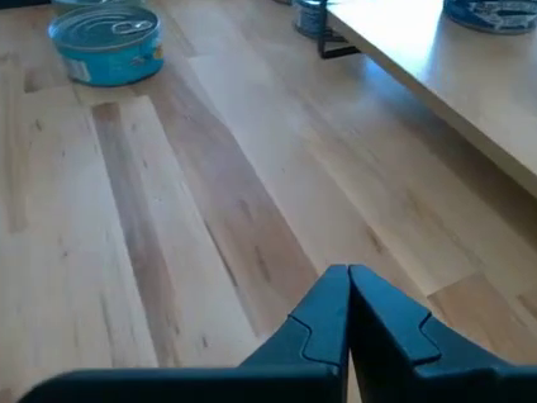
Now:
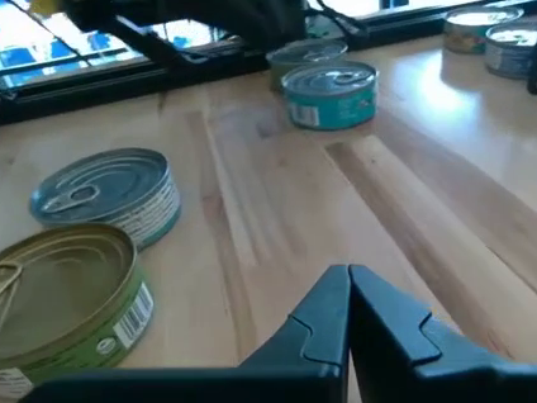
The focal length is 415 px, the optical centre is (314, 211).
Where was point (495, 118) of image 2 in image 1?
[276, 84]
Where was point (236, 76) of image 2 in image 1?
[24, 6]
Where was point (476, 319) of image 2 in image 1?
[162, 298]
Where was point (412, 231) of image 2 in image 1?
[141, 206]
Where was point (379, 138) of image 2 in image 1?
[151, 100]
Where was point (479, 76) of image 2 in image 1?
[278, 33]
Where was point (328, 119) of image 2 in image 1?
[99, 76]
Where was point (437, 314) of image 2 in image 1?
[128, 294]
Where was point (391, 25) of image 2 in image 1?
out of view
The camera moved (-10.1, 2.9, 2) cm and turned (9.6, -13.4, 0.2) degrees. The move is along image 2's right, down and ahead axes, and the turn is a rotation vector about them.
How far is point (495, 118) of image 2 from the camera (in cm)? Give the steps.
Same point in image 1: (276, 84)
Lens distortion: small
Corrected for the turn = (276, 84) rotated by (-9.6, 13.4, -0.2) degrees = (373, 157)
Shift in x = 373 - 495 = -122 px
Pixels from centre = 373 - 314 = 59 px
Depth = (focal length × move right - pixels from centre × move ahead) / shift = (415 × (-10.1) - 59 × 2) / (-122) = (-4191.5 - 118) / (-122) = -4309.5 / (-122) = 35.3 cm
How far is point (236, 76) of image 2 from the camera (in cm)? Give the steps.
Same point in image 1: (24, 6)
Lens distortion: too large to triangulate
Depth ≈ 50.7 cm
